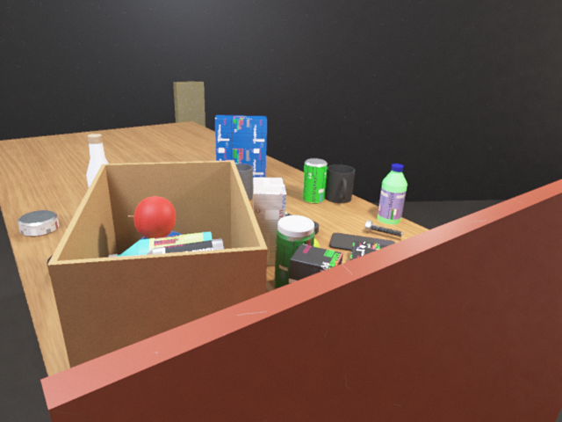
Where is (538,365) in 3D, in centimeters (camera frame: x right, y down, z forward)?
(41.4, 24.7, 67.2)

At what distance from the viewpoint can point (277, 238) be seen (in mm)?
792

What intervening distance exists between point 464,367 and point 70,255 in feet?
1.661

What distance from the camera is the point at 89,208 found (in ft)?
2.194

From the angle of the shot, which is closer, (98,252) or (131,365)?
(131,365)

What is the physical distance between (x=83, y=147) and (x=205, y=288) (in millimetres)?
1377

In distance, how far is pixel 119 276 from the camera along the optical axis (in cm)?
51.2

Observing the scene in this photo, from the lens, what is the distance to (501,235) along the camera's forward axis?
1.313ft

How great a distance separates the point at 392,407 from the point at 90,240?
0.508 meters

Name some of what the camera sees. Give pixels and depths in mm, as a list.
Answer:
- bottle [392,196]: 1104 mm
- can [314,180]: 1212 mm
- box [242,141]: 1276 mm
- bolt [381,229]: 1067 mm

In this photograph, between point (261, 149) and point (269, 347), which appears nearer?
point (269, 347)

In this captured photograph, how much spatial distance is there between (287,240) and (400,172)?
474mm

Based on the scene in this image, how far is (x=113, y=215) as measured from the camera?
0.864 m

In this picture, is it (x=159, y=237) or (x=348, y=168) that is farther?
(x=348, y=168)

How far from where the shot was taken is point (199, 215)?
2.970ft

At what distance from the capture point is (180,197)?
87.9 cm

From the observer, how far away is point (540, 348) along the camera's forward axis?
641mm

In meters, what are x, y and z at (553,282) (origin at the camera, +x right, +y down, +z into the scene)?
(0.363, 0.095, 0.557)
